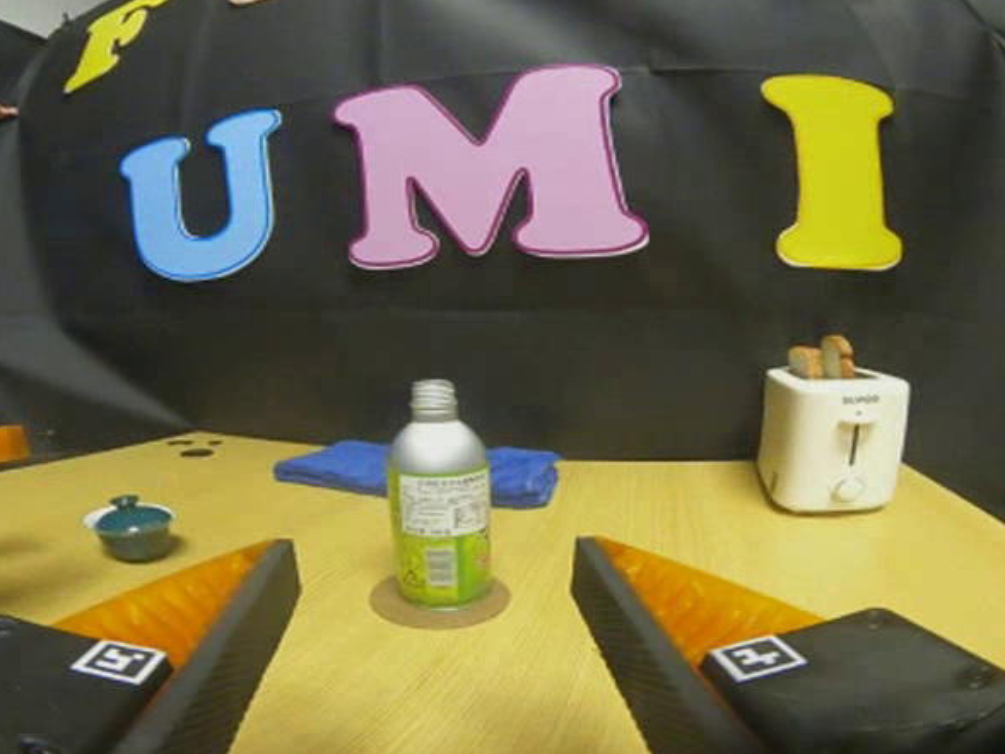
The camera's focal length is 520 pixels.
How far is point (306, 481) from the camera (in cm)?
62.3
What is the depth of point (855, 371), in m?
0.464
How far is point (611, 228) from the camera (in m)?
0.563
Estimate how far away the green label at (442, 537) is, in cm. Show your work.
Physical size ≈ 5.9 cm
Edges: (396, 540), (488, 535)
Size in the image = sqrt((488 - 396)^2 + (540 - 535)^2) = 92 px
Distance = focal length * physical size / size in the image = 520 * 5.9 / 92 = 33.3 cm
